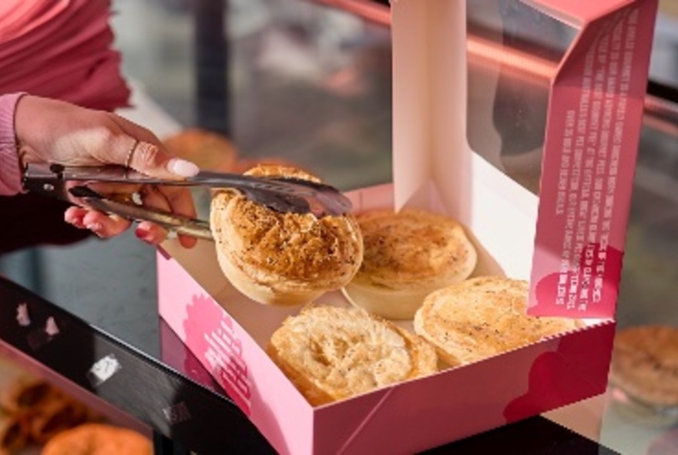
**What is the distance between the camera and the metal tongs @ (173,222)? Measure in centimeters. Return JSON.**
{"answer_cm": 123.2}

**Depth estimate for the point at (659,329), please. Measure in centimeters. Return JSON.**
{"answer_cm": 122.5}

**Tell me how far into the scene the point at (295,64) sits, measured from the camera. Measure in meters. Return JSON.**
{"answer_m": 1.679}

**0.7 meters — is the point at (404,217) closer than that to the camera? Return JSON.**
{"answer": false}

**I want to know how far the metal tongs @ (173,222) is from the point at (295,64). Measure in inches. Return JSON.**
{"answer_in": 18.8}

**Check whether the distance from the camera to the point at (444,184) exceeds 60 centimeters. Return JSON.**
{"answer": true}

